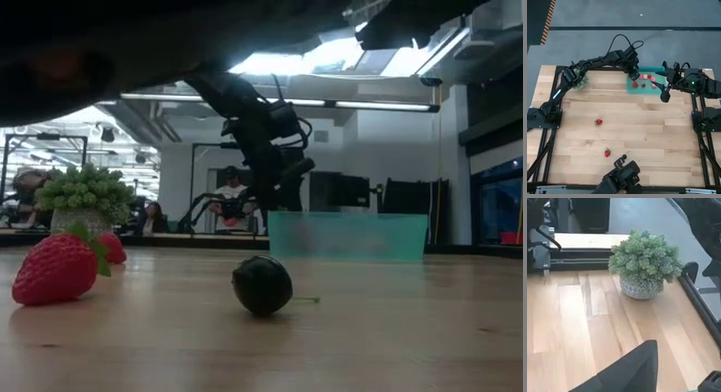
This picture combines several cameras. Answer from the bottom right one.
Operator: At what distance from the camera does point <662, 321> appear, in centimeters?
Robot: around 58.3 cm
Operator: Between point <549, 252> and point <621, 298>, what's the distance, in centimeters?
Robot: around 21.0 cm
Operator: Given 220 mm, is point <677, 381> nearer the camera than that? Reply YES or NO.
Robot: NO
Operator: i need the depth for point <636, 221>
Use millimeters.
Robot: around 3198 mm
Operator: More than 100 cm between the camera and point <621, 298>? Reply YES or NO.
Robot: NO
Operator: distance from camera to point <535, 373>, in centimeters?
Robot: around 46.4 cm
